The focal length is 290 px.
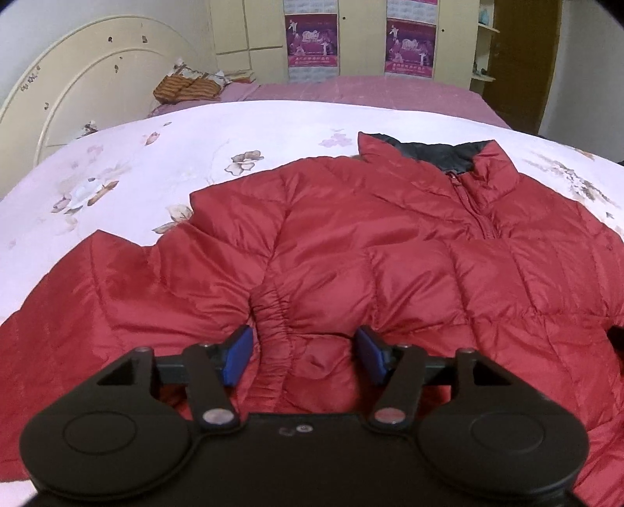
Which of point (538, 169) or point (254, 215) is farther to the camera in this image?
point (538, 169)

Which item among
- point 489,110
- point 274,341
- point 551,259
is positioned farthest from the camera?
point 489,110

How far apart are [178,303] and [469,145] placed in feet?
1.192

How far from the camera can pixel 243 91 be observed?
5.102 feet

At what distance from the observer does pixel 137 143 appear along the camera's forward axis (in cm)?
38.7

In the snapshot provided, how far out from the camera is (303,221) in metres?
0.213

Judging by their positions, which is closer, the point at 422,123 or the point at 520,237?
the point at 520,237

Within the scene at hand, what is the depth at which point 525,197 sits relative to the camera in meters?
0.239

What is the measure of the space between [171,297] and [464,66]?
2684 millimetres

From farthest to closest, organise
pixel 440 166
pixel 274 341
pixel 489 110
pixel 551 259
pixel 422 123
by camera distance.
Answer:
1. pixel 489 110
2. pixel 422 123
3. pixel 440 166
4. pixel 551 259
5. pixel 274 341

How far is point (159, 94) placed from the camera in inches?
50.86

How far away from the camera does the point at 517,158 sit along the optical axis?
351 mm

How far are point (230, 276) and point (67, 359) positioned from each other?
0.421 ft

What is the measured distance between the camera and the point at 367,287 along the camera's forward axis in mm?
173

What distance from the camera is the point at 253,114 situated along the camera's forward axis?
423 mm

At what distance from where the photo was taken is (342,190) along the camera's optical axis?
0.772ft

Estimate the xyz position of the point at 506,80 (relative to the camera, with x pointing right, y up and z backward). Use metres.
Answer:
(2.063, 1.910, -2.017)

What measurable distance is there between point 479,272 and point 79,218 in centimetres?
41.3

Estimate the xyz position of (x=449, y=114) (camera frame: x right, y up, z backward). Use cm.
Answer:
(68.1, 71.8, -114.4)

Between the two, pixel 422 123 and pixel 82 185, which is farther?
pixel 422 123

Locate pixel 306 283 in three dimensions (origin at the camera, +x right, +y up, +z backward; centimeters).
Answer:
(-0.1, -1.2, -18.1)

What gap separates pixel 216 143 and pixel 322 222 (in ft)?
0.800

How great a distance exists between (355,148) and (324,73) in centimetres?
218.9
